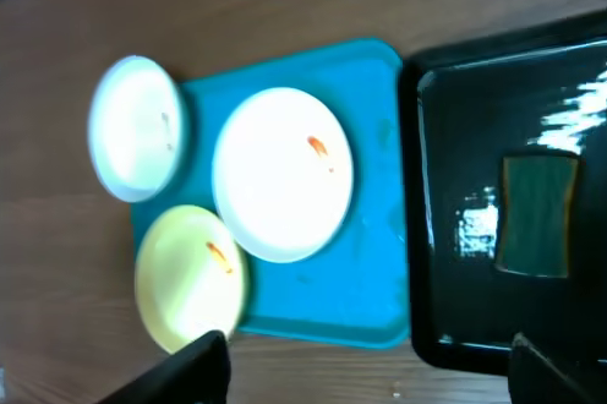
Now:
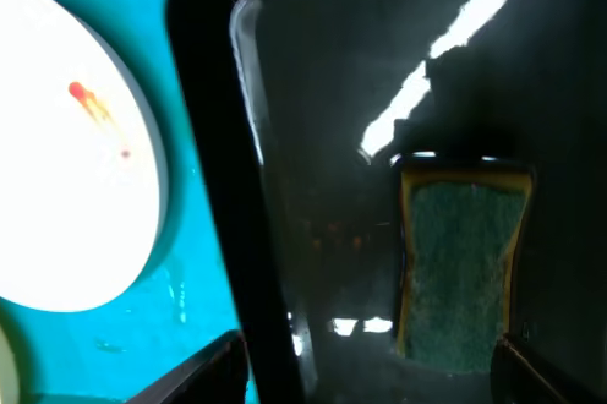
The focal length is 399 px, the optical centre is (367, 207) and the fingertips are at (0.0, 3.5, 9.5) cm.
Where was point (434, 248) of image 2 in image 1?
[520, 196]
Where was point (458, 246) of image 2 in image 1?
[534, 191]
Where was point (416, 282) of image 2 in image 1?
[509, 219]
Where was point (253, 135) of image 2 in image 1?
[421, 145]
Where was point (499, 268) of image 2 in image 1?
[559, 208]
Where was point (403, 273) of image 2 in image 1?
[502, 217]
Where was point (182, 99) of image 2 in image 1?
[396, 128]
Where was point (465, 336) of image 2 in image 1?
[538, 249]
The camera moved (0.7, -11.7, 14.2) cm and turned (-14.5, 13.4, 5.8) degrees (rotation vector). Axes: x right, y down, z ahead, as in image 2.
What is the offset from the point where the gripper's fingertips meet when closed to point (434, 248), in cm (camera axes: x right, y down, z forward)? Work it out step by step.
In image 1: (520, 196)
Lens distortion: small
Without the rotation = (520, 196) rotated by (14.5, -13.4, -5.8) degrees = (417, 85)
Shift in y = 85 - 248 = -163 px
Pixels from centre = 85 - 207 = -122 px
Depth = (focal length · move down - pixels from centre · move ahead) / shift = (399 · (-11.7) - (-122) · 14.2) / (-163) = (-4668.3 - (-1732.4)) / (-163) = -2935.9 / (-163) = 18.0 cm
Right of the camera = (x - centre x) · depth / focal length = (434 - 367) · 18.0 / 399 = 3.0 cm
Down from the camera = (y - centre y) · depth / focal length = (248 - 207) · 18.0 / 399 = 1.8 cm
Offset = (right, down, depth) - fingertips = (3.0, 1.8, 18.0) - (0.0, 3.5, 9.5) = (3.0, -1.7, 8.5) cm
Between the fingers? no
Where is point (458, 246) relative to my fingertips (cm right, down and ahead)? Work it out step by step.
In image 1: (534, 191)
Lens distortion: small
Without the rotation = (534, 191) rotated by (14.5, -13.4, -5.8) degrees = (430, 79)
Shift in y = 79 - 246 = -167 px
Pixels from centre = 79 - 207 = -128 px
Depth = (focal length · move down - pixels from centre · move ahead) / shift = (399 · (-11.7) - (-128) · 14.2) / (-167) = (-4668.3 - (-1817.6)) / (-167) = -2850.7 / (-167) = 17.1 cm
Right of the camera = (x - centre x) · depth / focal length = (458 - 367) · 17.1 / 399 = 3.9 cm
Down from the camera = (y - centre y) · depth / focal length = (246 - 207) · 17.1 / 399 = 1.7 cm
Offset = (right, down, depth) - fingertips = (3.9, 1.7, 17.1) - (0.0, 3.5, 9.5) = (3.9, -1.8, 7.6) cm
Between the fingers? no
